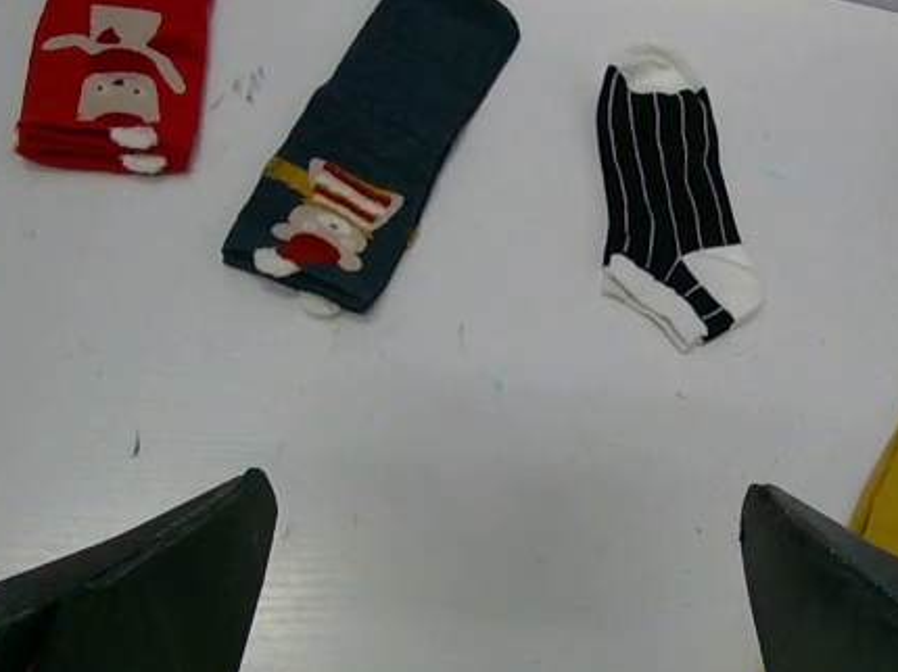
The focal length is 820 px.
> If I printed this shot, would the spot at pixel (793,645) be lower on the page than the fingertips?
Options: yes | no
yes
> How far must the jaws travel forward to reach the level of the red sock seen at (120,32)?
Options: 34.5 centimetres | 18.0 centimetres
34.5 centimetres
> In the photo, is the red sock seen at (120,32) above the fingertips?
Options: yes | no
yes
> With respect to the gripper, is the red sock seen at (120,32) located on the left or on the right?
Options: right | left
left
